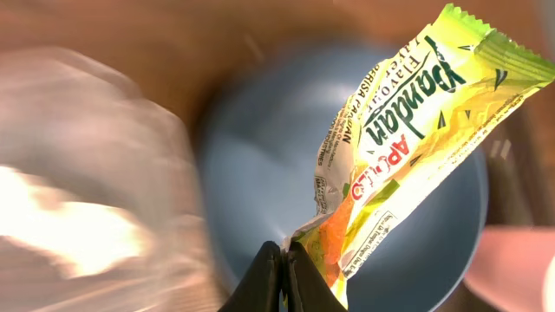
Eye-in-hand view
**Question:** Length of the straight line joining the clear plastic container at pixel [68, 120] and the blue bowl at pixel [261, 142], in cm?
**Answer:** about 15.3 centimeters

